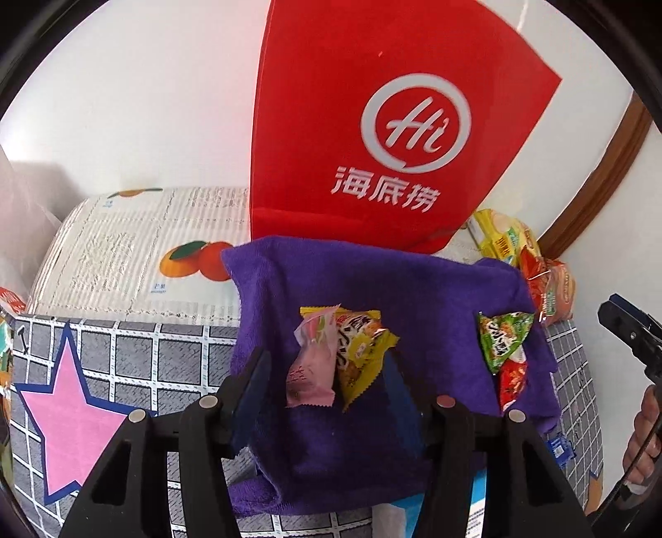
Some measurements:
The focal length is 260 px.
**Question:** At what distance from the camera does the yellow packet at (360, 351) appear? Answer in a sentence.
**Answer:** The distance between the camera and the yellow packet at (360, 351) comes out to 156 millimetres.

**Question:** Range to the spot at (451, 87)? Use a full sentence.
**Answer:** The range from the camera to the spot at (451, 87) is 114 millimetres.

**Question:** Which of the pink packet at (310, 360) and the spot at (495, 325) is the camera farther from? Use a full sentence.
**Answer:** As for the pink packet at (310, 360) and the spot at (495, 325), the farther away is the spot at (495, 325).

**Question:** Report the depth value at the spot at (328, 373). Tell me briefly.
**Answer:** The depth at the spot at (328, 373) is 155 millimetres.

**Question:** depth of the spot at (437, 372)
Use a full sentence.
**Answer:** The spot at (437, 372) appears at a camera distance of 213 millimetres.

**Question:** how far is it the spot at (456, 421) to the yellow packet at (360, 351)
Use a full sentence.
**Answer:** The segment joining the spot at (456, 421) and the yellow packet at (360, 351) has a length of 94 millimetres.

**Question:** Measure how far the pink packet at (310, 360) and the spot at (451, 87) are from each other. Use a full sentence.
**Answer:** From the pink packet at (310, 360) to the spot at (451, 87) it is 206 millimetres.

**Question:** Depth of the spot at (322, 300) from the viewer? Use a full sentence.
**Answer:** The distance between the lens and the spot at (322, 300) is 220 millimetres.

